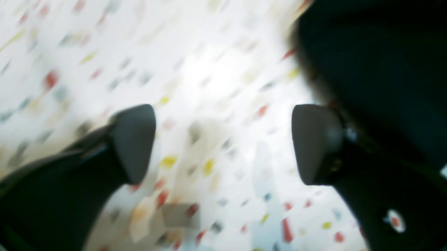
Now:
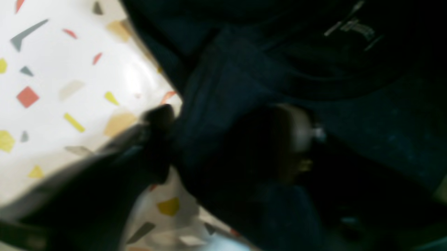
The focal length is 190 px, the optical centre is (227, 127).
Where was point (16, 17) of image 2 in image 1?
out of view
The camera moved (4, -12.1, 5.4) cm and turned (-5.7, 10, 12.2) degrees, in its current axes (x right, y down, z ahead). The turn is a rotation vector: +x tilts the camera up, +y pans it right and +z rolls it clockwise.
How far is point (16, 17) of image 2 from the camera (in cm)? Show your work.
Same point in image 1: out of view, so can't triangulate
Depth ≈ 9.3 cm
